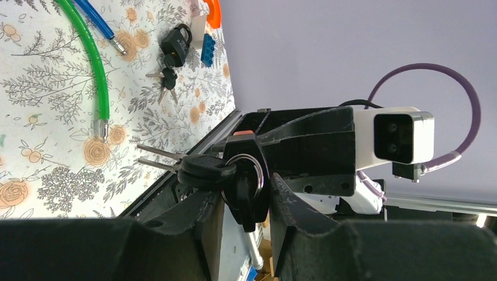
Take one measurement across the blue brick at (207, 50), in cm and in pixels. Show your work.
Real size ≈ 6.7 cm
Endpoints: (205, 65), (210, 36)
Apparent size = √((210 - 205)² + (65 - 36)²) = 29 px
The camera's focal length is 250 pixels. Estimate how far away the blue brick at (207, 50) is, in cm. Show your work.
Depth = focal length · real size / apparent size = 250 · 6.7 / 29 = 57.8 cm
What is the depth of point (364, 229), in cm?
3.4
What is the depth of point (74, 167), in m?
0.324
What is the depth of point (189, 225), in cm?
6.9
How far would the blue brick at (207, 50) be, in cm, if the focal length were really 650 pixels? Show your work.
Depth = focal length · real size / apparent size = 650 · 6.7 / 29 = 150.2 cm
